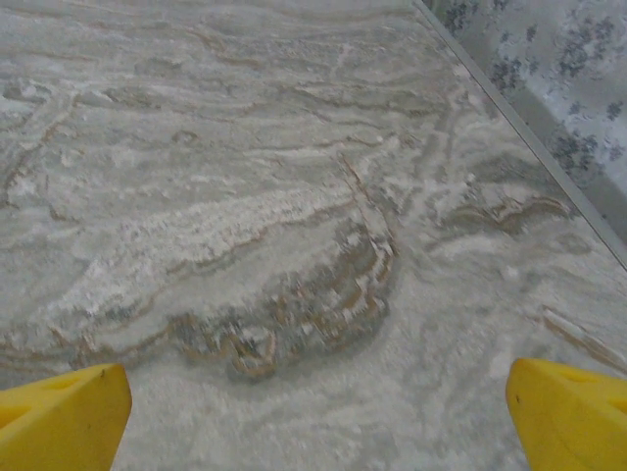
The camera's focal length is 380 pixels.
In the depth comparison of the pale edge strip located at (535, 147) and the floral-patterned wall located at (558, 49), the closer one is the pale edge strip.
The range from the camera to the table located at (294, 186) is 220 mm.
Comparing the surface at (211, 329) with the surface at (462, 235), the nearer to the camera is the surface at (211, 329).
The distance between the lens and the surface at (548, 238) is 223 mm.
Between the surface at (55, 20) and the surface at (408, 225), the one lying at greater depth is the surface at (55, 20).
